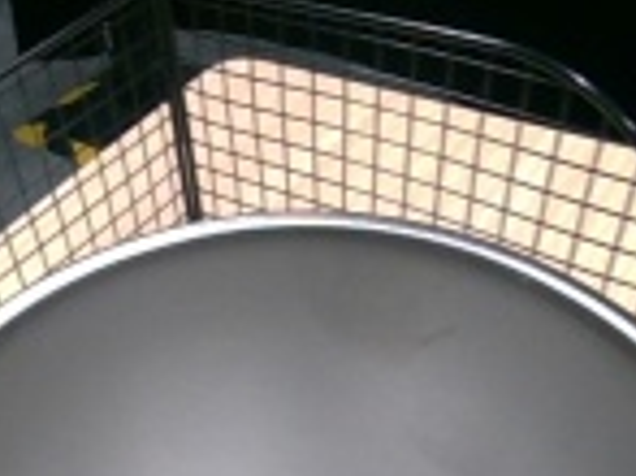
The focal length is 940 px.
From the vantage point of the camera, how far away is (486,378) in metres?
0.101

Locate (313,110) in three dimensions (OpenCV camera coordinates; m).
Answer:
(-0.005, -0.076, 0.589)

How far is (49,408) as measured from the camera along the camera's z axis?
0.095 m

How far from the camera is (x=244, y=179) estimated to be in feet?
1.783

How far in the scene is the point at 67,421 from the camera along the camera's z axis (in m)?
0.096

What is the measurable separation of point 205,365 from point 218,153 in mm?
469

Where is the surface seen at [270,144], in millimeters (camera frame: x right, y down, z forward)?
(-30, -54, 570)

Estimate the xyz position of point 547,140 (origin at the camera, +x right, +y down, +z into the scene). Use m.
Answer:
(0.126, -0.053, 0.556)

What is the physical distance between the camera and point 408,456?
0.105m

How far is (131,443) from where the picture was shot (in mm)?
101

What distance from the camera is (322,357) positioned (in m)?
0.105

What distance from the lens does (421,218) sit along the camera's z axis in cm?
50.9

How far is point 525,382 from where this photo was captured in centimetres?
9.9
